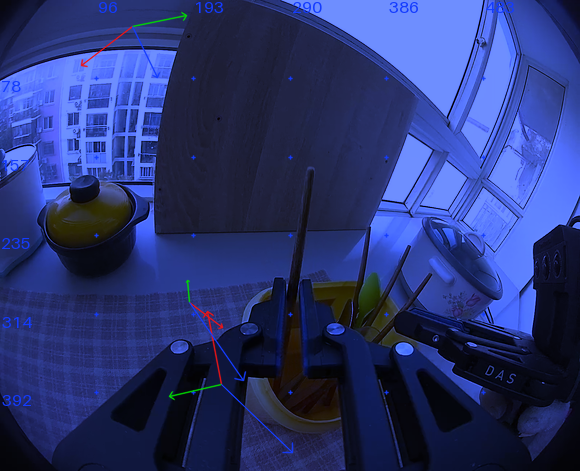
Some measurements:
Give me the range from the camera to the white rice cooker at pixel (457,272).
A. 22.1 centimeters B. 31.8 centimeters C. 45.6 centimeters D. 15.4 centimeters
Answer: B
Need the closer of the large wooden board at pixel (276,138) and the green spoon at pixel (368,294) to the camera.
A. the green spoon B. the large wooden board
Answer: A
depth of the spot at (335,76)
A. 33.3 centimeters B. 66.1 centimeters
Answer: A
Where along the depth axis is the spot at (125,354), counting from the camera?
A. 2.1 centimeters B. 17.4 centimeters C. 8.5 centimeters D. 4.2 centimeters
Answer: B
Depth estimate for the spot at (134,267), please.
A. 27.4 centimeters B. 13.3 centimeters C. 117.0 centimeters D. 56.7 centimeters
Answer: A
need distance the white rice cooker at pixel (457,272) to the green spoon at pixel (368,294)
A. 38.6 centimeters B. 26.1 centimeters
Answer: B
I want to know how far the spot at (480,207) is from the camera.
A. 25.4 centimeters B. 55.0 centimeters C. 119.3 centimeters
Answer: C
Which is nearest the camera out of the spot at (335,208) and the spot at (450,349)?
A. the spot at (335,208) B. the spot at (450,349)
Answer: B
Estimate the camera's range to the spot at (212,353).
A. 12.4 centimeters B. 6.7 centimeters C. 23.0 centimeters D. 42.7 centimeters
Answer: B
